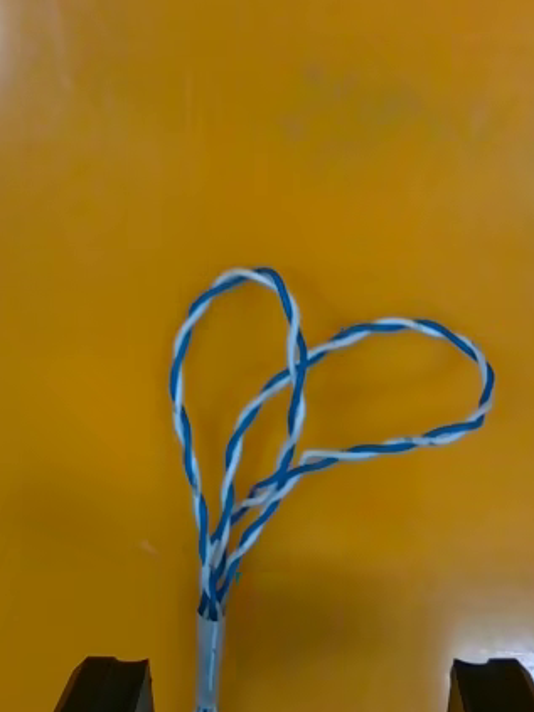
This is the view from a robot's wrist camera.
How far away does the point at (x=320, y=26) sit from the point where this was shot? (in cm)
Seen from the camera, the point at (x=320, y=26) lies at a depth of 9.7 cm.
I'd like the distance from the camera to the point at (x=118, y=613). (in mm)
The camera sees the point at (x=118, y=613) at a depth of 127 mm.
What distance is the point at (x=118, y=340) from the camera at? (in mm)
Seen from the camera, the point at (x=118, y=340) lies at a depth of 112 mm.
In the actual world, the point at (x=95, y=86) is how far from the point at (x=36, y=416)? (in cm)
The segment joining the point at (x=95, y=86) and the point at (x=36, y=416) has a length of 5.5 cm.
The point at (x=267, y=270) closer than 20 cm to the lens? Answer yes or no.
yes
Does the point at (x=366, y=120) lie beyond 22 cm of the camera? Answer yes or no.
no
